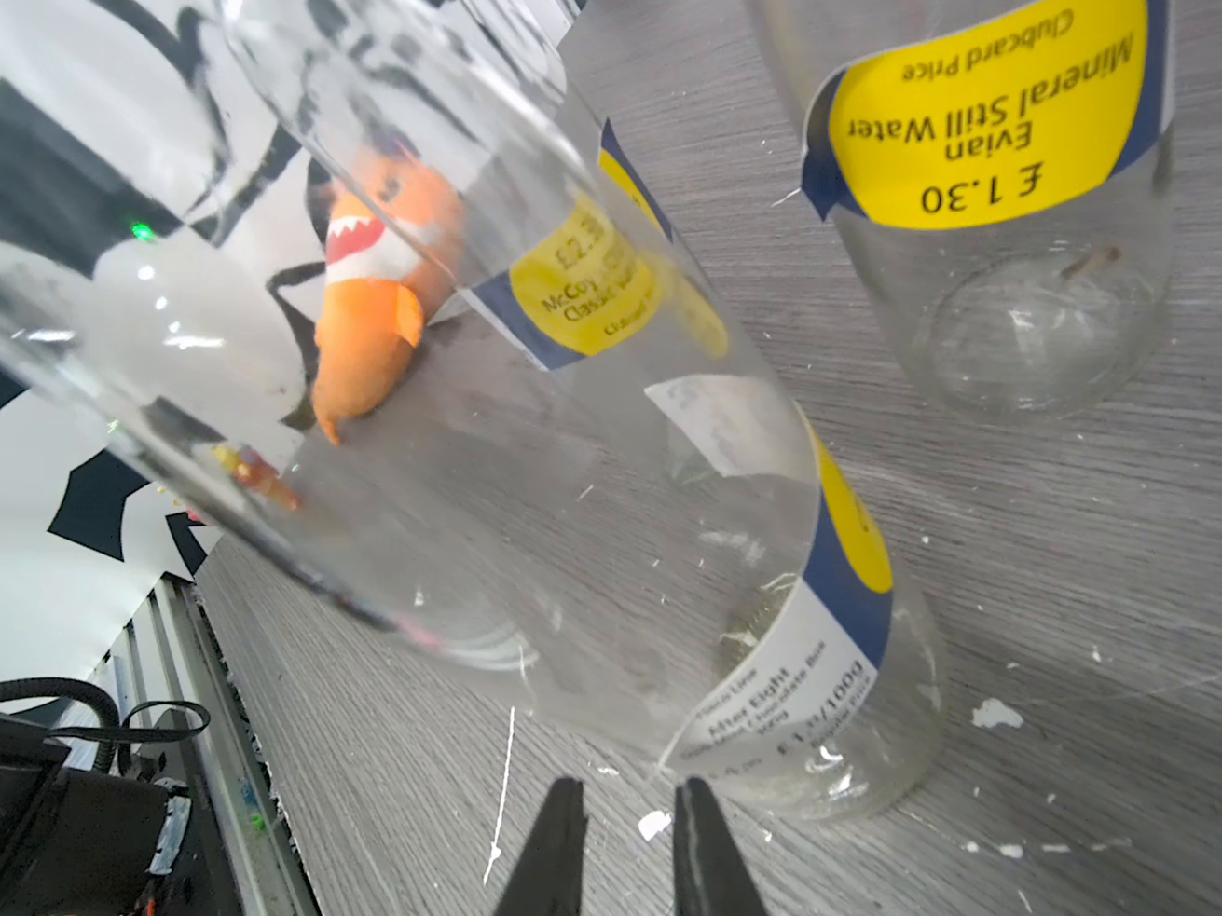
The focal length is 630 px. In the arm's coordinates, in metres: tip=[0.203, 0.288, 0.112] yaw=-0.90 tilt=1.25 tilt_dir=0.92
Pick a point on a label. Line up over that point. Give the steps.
Label: pixel (972, 127)
Spot straight below the gripper: (873, 892)
Error right in the picture ≈ 0.079 m
Error up in the picture ≈ 0.089 m
Picture right, in the arm's axes = (cos(yaw), sin(yaw)) = (cos(-0.90), sin(-0.90)) = (0.622, -0.783)
Picture up, in the arm's axes = (-sin(yaw), cos(yaw)) = (0.783, 0.622)
Move = error right × picture right + error up × picture up = 0.079 × (0.622, -0.783) + 0.089 × (0.783, 0.622) = (0.119, -0.006) m
Goal = tip + move = (0.203, 0.288) + (0.119, -0.006) = (0.322, 0.282) m
Length of the move = √(0.119² + (-0.006)²) = 0.119 m
Lined up before the move (within 0.02 m)? 0.119 ≥ 0.02, so no
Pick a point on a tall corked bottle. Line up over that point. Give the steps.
Tall corked bottle: pixel (960, 14)
Spot straight below the gripper: (873, 892)
Error right in the picture ≈ 0.082 m
Error up in the picture ≈ 0.088 m
Picture right, in the arm's axes = (cos(yaw), sin(yaw)) = (cos(-0.90), sin(-0.90)) = (0.622, -0.783)
Picture up, in the arm's axes = (-sin(yaw), cos(yaw)) = (0.783, 0.622)
Move = error right × picture right + error up × picture up = 0.082 × (0.622, -0.783) + 0.088 × (0.783, 0.622) = (0.120, -0.009) m
Goal = tip + move = (0.203, 0.288) + (0.120, -0.009) = (0.323, 0.279) m
Length of the move = √(0.120² + (-0.009)²) = 0.120 m
Lined up before the move (within 0.02 m)? 0.120 ≥ 0.02, so no
